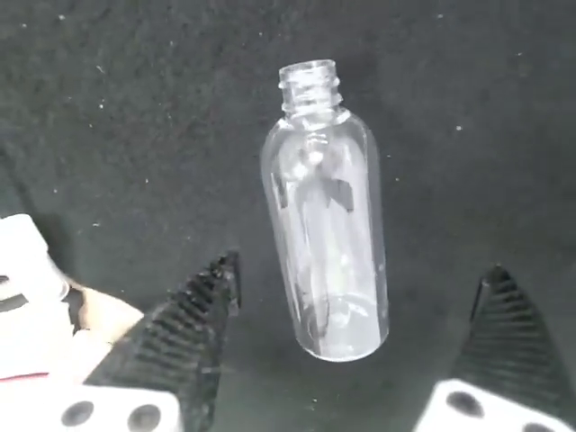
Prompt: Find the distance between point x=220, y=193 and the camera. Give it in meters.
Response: 0.171 m

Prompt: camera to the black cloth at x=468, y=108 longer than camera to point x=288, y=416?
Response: no

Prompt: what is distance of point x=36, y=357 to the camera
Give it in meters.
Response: 0.204 m

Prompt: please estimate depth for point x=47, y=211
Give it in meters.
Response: 0.180 m

